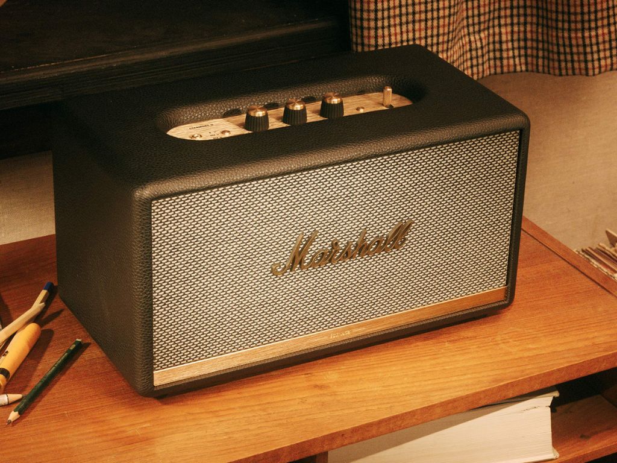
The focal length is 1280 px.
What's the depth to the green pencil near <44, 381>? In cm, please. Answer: about 107.2cm
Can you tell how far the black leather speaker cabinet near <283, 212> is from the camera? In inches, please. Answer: about 40.5in
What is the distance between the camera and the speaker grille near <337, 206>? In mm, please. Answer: about 1047mm
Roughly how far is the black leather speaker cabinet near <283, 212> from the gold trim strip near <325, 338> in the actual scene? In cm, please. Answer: about 13.2cm
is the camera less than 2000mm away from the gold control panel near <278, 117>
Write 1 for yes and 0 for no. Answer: 1
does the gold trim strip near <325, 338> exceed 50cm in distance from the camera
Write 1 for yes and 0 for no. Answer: 1
